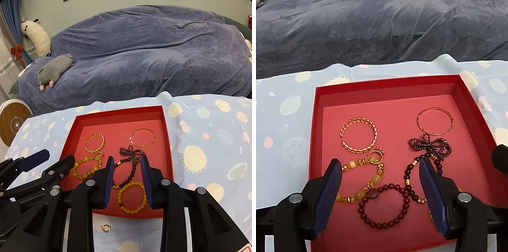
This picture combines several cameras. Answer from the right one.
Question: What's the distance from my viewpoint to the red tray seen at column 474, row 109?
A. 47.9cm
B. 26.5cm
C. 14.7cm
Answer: B

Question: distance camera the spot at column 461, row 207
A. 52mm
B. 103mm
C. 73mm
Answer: C

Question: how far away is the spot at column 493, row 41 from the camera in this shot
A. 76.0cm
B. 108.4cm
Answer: A

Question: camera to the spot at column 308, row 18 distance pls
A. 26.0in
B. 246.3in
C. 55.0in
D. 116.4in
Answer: A

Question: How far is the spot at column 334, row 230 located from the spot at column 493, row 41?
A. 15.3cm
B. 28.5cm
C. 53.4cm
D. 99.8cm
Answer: D

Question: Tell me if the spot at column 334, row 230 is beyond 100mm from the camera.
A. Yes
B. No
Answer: A

